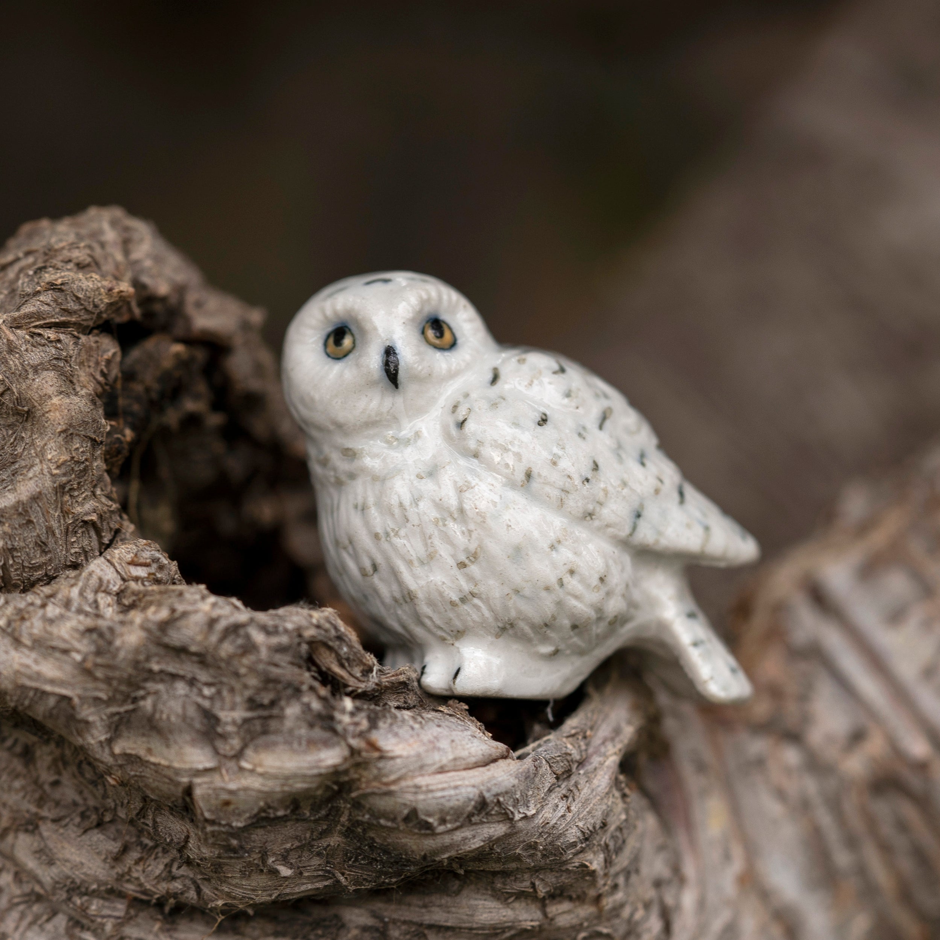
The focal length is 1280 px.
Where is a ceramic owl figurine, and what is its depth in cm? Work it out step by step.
Pixel: (493, 500)
Endpoints: (294, 320), (738, 699)
Apparent size = sqrt((738 - 294)**2 + (699 - 320)**2) = 584 px
Physical size ~ 4.5 cm
Distance = focal length * physical size / apparent size = 1280 * 4.5 / 584 = 9.9 cm
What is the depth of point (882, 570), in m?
0.127
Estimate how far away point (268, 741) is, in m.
0.083
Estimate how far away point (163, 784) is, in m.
0.085
